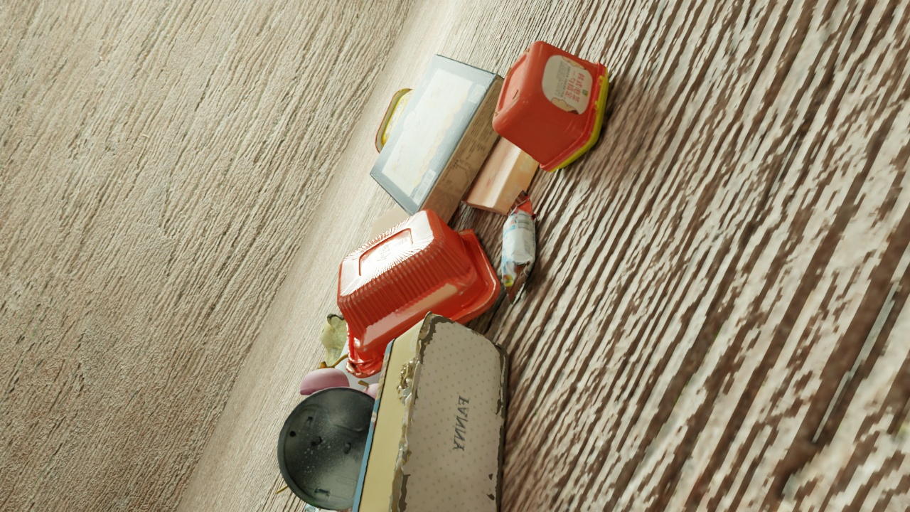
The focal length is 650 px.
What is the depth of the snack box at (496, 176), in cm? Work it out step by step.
Edges: (517, 146), (478, 208)
Real size ≈ 8.0 cm
Size in pixels = √((517 - 478)² + (208 - 146)²) = 73 px
Distance from the camera = focal length · real size / size in pixels = 650 · 8.0 / 73 = 71.2 cm
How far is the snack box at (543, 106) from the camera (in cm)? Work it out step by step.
Edges: (588, 60), (545, 171)
Real size ≈ 10.4 cm
Size in pixels = √((588 - 545)² + (171 - 60)²) = 119 px
Distance from the camera = focal length · real size / size in pixels = 650 · 10.4 / 119 = 56.8 cm
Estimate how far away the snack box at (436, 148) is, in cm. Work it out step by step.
Edges: (485, 70), (407, 213)
Real size ≈ 19.5 cm
Size in pixels = √((485 - 407)² + (213 - 70)²) = 163 px
Distance from the camera = focal length · real size / size in pixels = 650 · 19.5 / 163 = 77.8 cm
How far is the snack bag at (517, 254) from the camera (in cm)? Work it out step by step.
Edges: (520, 192), (514, 303)
Real size ≈ 9.8 cm
Size in pixels = √((520 - 514)² + (303 - 192)²) = 111 px
Distance from the camera = focal length · real size / size in pixels = 650 · 9.8 / 111 = 57.4 cm
